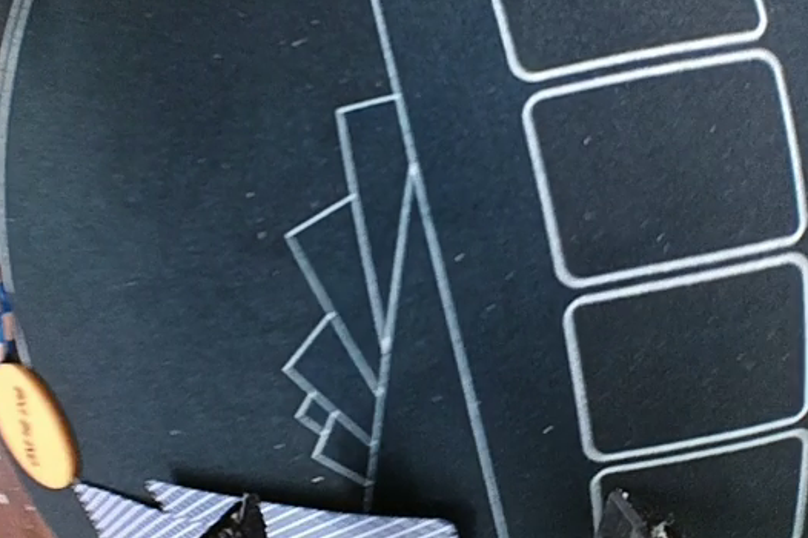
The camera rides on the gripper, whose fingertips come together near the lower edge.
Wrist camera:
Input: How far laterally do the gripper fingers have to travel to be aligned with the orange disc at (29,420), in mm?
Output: 139 left
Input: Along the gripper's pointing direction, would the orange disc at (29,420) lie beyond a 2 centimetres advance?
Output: Yes.
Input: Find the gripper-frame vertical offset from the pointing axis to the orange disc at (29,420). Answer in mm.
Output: 21 down
